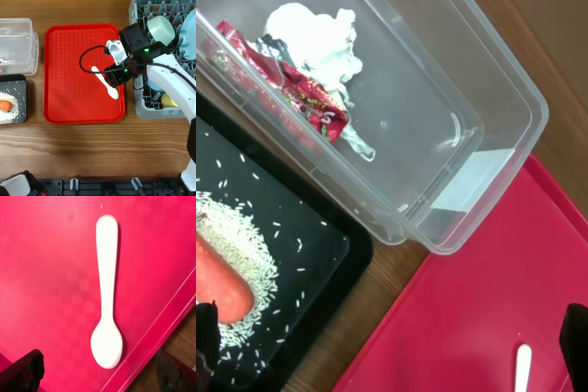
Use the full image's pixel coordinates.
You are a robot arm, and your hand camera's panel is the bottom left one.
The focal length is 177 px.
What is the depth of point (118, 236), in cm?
18.2
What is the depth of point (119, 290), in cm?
18.5
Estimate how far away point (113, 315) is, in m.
0.19
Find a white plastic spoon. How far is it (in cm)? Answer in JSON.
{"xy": [107, 299], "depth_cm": 18.3}
